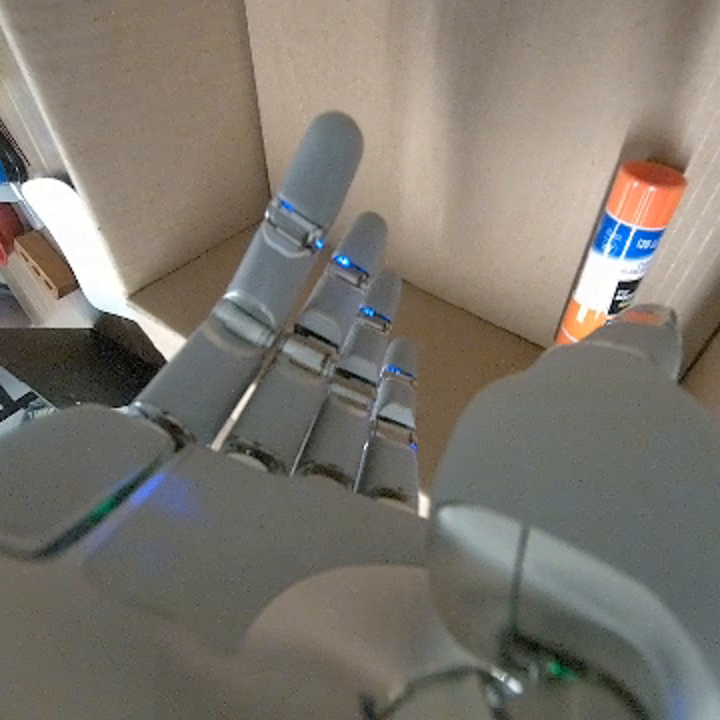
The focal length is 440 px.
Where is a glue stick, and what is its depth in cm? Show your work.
Position in the image: (623, 253)
Opposite edges: (590, 244), (647, 267)
Apparent size = √((647 − 590)² + (267 − 244)²) = 61 px
True size ≈ 2.7 cm
Distance = focal length × true size / apparent size = 440 × 2.7 / 61 = 19.5 cm
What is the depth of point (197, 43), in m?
0.24
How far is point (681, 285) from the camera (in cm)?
21.8
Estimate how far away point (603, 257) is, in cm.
20.7
